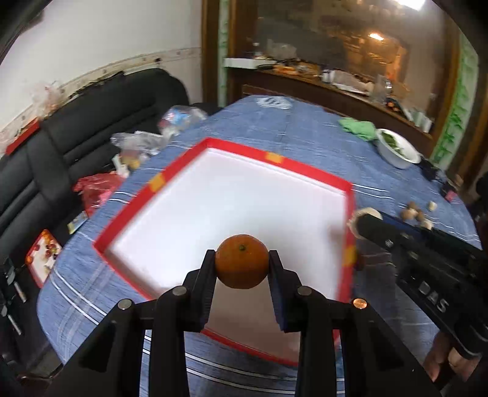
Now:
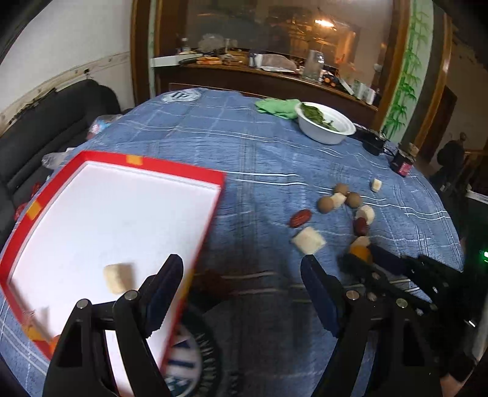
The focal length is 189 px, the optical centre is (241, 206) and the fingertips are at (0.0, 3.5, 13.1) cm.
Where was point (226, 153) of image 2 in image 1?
[340, 165]
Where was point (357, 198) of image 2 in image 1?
[422, 214]
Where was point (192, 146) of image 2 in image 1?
[313, 154]
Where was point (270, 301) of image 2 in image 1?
[393, 271]
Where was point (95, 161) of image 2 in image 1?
[220, 149]
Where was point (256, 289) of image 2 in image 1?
[382, 263]
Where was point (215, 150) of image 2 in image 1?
[332, 162]
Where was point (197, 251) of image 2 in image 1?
[344, 239]
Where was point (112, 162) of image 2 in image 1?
[243, 154]
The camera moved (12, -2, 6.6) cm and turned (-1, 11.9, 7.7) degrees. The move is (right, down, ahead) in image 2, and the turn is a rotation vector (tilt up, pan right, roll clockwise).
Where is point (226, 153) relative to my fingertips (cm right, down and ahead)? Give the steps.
In image 1: (340, 165)
Lens distortion: too large to triangulate
Estimated depth ≈ 25.9 cm
Right of the camera ≈ -2.2 cm
Down from the camera ≈ -7.5 cm
From the fingertips = (right, down, depth) − fingertips = (-2.2, -7.5, 25.9) − (0.0, 3.5, 13.1) = (-2.2, -11.0, 12.8) cm
If I closed now, would that point be between the fingertips? no
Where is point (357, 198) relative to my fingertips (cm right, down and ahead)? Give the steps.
In image 1: (422, 214)
Lens distortion: too large to triangulate
Estimated depth ≈ 22.0 cm
Right of the camera ≈ 15.6 cm
Down from the camera ≈ -1.1 cm
From the fingertips = (right, down, depth) − fingertips = (15.6, -1.1, 22.0) − (0.0, 3.5, 13.1) = (15.6, -4.6, 8.9) cm
If I closed now, would that point be between the fingertips? no
